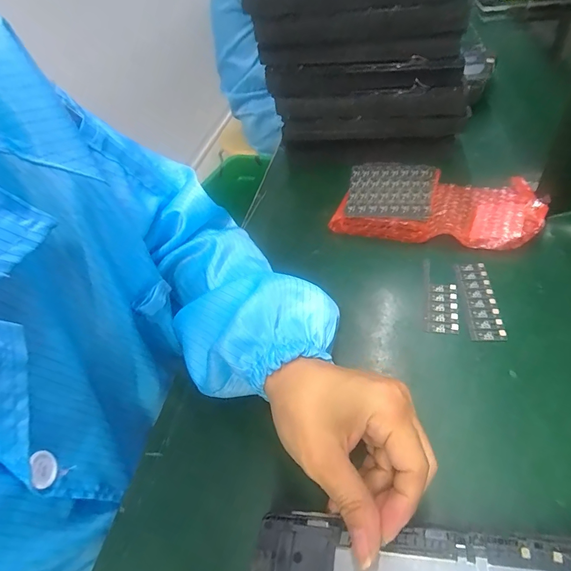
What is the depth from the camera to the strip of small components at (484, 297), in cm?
33.7
